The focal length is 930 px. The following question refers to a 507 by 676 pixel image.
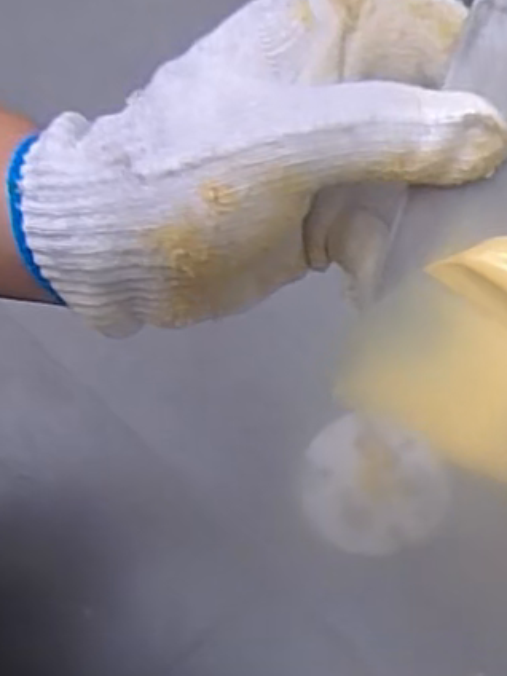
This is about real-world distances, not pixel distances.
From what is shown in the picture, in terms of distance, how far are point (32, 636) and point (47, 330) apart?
0.804ft

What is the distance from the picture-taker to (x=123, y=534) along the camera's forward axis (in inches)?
29.43

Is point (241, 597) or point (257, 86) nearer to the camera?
point (257, 86)

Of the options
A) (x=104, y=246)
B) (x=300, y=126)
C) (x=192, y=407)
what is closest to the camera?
(x=300, y=126)

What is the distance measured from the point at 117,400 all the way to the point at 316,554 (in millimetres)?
207

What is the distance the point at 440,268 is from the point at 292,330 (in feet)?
1.648

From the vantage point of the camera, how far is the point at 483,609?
2.326 ft

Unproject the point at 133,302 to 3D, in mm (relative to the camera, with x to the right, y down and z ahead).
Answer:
(-38, -11, 311)

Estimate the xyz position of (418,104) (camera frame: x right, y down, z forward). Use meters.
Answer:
(0.046, -0.063, 0.264)

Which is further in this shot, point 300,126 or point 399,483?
point 399,483

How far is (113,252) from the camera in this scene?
292 mm

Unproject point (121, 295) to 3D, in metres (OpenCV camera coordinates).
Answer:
(-0.041, -0.012, 0.310)

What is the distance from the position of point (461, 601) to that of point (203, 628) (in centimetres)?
20.8

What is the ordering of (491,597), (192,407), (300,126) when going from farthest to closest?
1. (192,407)
2. (491,597)
3. (300,126)

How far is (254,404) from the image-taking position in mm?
782

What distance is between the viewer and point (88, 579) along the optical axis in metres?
0.731

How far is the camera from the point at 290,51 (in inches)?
11.15

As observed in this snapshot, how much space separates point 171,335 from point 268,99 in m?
0.535

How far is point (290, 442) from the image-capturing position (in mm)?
773

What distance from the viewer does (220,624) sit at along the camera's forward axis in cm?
71.7

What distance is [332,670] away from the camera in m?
0.704

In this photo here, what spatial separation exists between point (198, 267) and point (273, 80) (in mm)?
56

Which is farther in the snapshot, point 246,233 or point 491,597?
point 491,597
